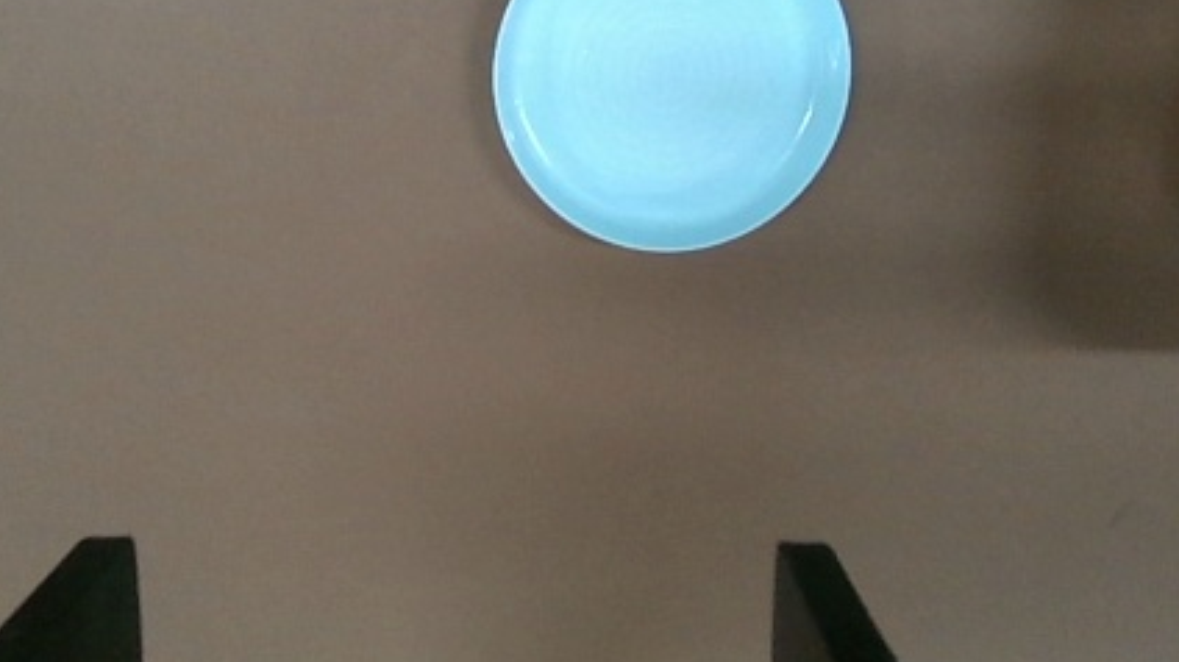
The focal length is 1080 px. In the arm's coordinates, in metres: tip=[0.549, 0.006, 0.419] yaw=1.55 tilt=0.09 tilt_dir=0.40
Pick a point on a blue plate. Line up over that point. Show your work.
Blue plate: at (671, 45)
Going straight down, the gripper lands at: (474, 176)
Error right in the image ~ 0.107 m
Error up in the image ~ 0.069 m
Image right, in the arm's axes = (cos(yaw), sin(yaw)) = (cos(1.55), sin(1.55)) = (0.021, 1.000)
Image up, in the arm's axes = (-sin(yaw), cos(yaw)) = (-1.000, 0.021)
Move = error right * image right + error up * image up = 0.107 * (0.021, 1.000) + 0.069 * (-1.000, 0.021) = (-0.067, 0.108) m
Goal = tip + move = (0.549, 0.006) + (-0.067, 0.108) = (0.482, 0.114) m
Length of the move = sqrt((-0.067)**2 + 0.108**2) = 0.127 m
Lined up already (within 0.02 m)? 0.127 >= 0.02, so no
